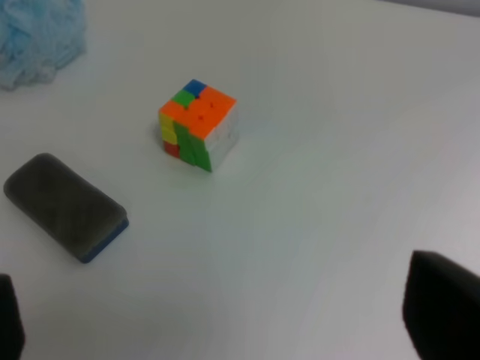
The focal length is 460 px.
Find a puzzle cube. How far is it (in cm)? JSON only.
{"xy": [199, 124], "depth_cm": 42.1}
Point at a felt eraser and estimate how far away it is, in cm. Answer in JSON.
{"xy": [64, 206], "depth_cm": 41.5}
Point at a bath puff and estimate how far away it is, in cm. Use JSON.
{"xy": [40, 38], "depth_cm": 49.6}
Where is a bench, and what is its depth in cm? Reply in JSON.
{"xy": [337, 150], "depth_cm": 47.1}
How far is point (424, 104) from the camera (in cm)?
50.3
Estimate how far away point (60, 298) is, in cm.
38.7
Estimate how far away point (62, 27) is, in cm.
51.4
